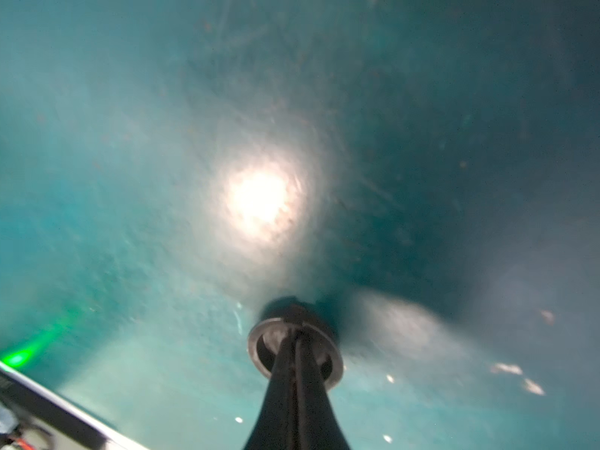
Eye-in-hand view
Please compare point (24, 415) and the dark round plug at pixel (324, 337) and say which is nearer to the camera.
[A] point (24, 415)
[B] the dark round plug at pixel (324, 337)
B
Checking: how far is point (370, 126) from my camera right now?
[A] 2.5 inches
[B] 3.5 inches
A
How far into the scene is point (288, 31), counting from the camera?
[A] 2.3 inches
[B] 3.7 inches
A
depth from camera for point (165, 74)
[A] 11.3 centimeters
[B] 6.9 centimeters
B
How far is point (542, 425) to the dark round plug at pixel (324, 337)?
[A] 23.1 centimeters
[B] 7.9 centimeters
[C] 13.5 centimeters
B
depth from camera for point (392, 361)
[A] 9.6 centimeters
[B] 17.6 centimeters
A
